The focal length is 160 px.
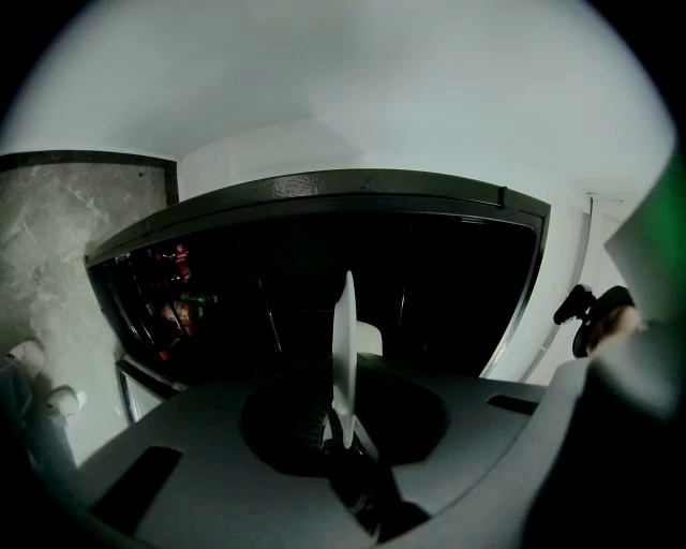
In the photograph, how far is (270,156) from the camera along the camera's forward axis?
0.44m

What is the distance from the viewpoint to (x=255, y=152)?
43.4 centimetres

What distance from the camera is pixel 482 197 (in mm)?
107

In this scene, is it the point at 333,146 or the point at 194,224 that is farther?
the point at 333,146

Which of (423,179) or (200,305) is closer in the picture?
(423,179)

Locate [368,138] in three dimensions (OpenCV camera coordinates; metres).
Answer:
(0.085, -0.433, 0.424)

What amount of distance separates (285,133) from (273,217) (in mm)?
523

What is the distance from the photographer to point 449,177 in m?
0.10

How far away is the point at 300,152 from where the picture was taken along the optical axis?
1.457 feet

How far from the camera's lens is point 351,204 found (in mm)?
115

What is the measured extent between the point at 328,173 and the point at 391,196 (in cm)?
5.0

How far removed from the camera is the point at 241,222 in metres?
0.12

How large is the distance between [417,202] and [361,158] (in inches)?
18.42

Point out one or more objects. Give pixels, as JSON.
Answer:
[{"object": "plate", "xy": [343, 341]}]

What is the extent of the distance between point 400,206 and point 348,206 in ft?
0.13

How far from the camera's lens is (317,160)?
45.7 cm

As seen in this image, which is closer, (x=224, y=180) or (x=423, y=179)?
(x=423, y=179)

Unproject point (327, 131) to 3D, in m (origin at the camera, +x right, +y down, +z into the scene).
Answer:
(-0.044, -0.454, 0.413)
